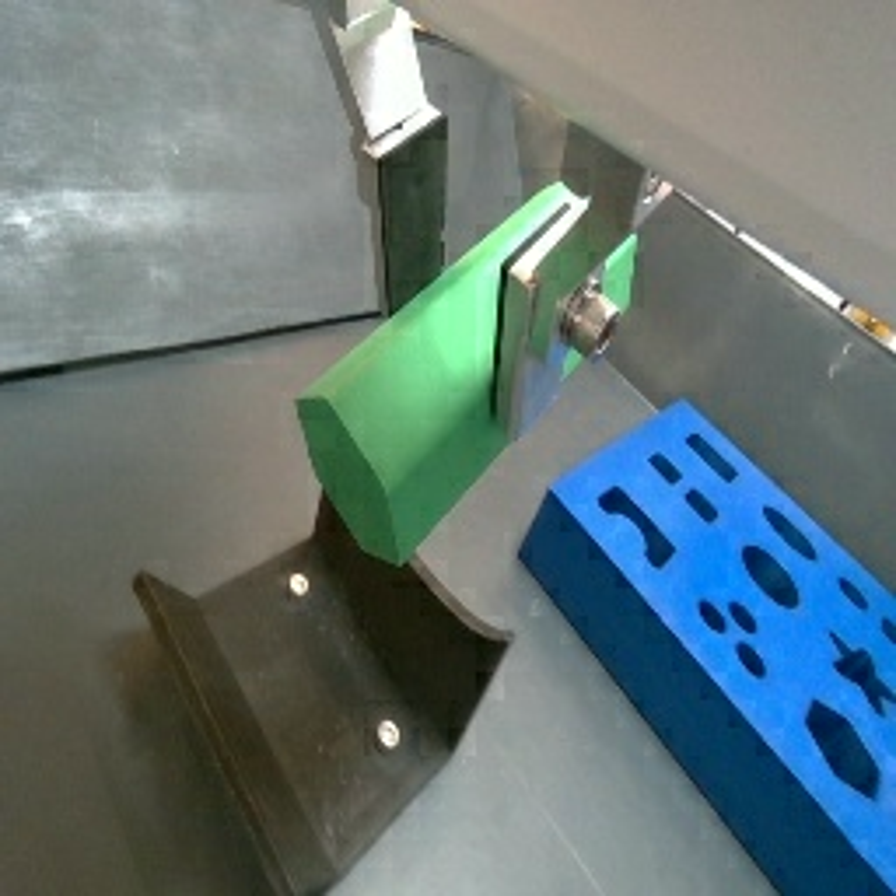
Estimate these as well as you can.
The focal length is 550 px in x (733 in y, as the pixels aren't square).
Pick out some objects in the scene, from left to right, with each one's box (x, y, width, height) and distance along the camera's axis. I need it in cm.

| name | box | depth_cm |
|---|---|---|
| black plastic holder | [136, 497, 375, 399] | 26.5 |
| blue shape sorting block | [522, 402, 374, 494] | 32.2 |

